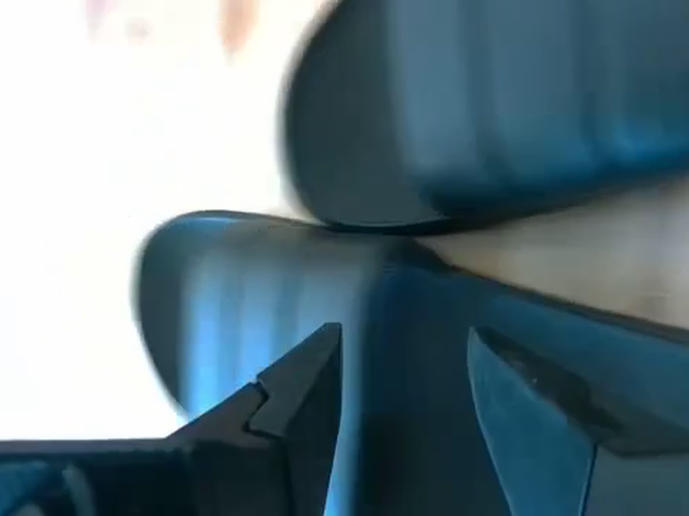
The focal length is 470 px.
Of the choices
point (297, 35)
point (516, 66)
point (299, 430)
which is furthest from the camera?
point (297, 35)

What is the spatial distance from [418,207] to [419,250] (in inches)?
0.70

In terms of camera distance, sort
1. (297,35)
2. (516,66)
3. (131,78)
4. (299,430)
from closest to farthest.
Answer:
(299,430)
(516,66)
(297,35)
(131,78)

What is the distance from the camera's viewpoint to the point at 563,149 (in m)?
0.11

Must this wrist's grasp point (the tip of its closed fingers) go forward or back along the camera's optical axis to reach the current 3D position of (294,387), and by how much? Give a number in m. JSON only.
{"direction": "back", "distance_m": 0.037}

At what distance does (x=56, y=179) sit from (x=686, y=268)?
332 mm

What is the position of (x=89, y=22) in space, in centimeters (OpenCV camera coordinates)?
(-15.0, -13.9, 28.0)

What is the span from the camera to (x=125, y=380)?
0.27 m

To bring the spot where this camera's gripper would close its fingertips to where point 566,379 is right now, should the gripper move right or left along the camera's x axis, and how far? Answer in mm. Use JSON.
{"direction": "right", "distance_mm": 21}

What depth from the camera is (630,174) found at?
11.1cm

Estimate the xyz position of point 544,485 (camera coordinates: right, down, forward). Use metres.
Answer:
(0.030, 0.034, 0.068)

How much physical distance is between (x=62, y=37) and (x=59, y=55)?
10mm

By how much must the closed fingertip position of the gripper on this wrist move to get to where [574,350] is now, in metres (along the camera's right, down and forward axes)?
(0.060, 0.010, 0.039)

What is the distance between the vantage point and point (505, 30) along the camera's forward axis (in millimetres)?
114

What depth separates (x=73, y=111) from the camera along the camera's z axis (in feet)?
0.94

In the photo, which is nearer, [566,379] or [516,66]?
[566,379]

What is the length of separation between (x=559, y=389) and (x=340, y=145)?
12.3 centimetres

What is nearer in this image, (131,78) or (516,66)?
(516,66)

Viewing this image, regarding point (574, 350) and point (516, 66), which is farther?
point (574, 350)

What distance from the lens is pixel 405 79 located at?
0.13 m

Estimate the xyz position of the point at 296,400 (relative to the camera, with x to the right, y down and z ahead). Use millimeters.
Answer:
(-7, 21, 68)

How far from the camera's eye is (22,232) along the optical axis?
0.31 m

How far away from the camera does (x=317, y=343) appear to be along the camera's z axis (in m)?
0.09

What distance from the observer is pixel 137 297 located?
0.25 metres

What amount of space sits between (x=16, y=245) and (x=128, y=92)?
137mm

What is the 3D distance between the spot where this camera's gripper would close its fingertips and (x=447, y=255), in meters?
0.08

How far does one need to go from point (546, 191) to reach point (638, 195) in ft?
0.18
